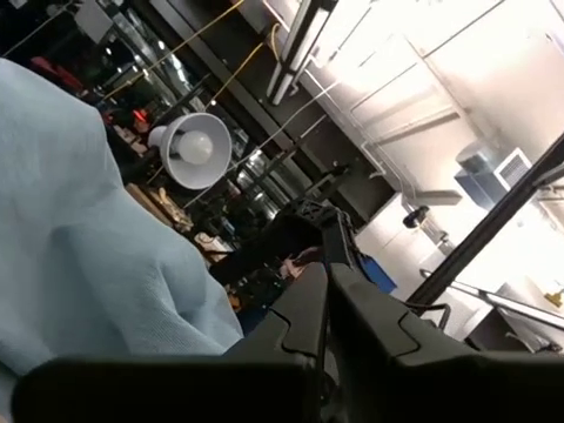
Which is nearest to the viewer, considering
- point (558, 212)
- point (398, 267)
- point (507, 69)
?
point (507, 69)

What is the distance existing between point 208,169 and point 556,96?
2.66 metres

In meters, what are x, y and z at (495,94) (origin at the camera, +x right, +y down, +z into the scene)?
(1.626, -0.890, 2.861)

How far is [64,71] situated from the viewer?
3962mm

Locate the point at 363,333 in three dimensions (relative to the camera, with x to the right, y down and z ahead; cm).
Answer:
(1.5, 2.2, 6.9)

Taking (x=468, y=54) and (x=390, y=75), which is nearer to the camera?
(x=468, y=54)

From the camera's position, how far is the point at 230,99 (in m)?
4.94

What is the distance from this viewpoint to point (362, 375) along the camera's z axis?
0.07 m

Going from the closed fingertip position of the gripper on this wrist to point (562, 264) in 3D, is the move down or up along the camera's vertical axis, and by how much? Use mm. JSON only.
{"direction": "down", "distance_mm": 464}

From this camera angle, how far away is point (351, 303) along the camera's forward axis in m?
0.08

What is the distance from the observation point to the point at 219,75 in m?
4.95

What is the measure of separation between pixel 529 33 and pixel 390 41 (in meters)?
1.33

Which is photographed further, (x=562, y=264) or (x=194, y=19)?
(x=194, y=19)

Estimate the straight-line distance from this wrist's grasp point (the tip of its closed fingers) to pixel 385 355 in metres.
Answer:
0.05

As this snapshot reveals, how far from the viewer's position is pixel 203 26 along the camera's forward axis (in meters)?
5.00

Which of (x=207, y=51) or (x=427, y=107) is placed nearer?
(x=427, y=107)

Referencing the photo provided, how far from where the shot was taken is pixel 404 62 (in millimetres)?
3475

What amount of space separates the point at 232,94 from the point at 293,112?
0.83 m

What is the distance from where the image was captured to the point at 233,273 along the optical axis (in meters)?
0.70

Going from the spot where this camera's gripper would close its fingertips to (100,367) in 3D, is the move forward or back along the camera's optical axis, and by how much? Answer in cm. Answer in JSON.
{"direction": "back", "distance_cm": 7.4}

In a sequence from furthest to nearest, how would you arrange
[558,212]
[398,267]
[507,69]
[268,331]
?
[398,267] > [558,212] > [507,69] > [268,331]

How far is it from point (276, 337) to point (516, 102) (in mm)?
3298

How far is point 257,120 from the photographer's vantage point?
495.7 cm

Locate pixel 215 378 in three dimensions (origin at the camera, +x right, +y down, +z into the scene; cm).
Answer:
(-0.6, 1.5, 3.5)

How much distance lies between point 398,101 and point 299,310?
425.7 cm

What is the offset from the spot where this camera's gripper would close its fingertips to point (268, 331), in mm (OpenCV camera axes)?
(-14, 1, -43)

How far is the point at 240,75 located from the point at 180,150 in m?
4.66
